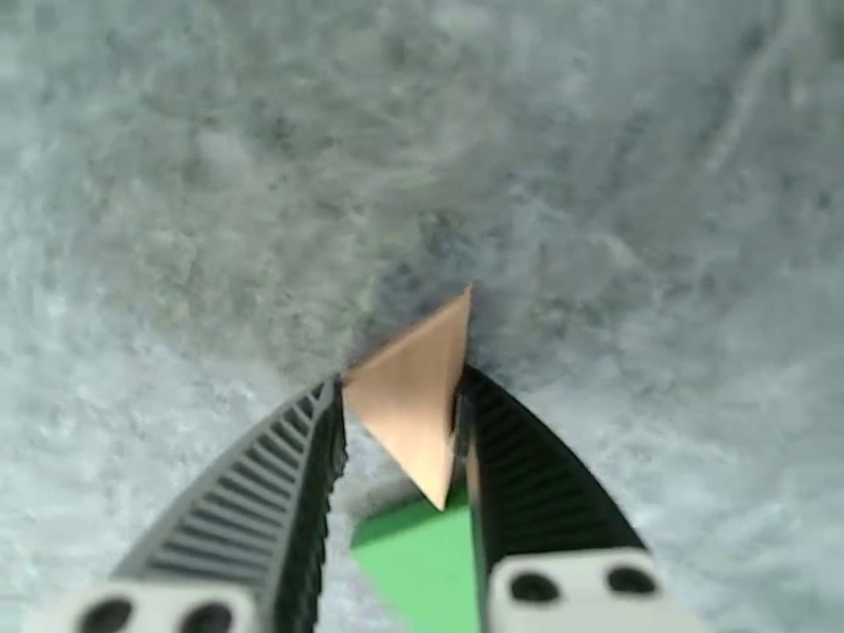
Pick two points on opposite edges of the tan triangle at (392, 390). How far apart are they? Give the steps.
True size ~ 2.2 cm
Endpoints: (343, 385), (453, 398)
Apparent size = sqrt((453 - 343)**2 + (398 - 385)**2) = 111 px
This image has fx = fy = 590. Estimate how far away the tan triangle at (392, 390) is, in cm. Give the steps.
Distance = focal length * true size / apparent size = 590 * 2.2 / 111 = 11.7 cm
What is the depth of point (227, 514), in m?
0.087
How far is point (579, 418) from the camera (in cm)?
12.2
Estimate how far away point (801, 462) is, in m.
0.120
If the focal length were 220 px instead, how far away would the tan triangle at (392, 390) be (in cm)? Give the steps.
Distance = focal length * true size / apparent size = 220 * 2.2 / 111 = 4.4 cm
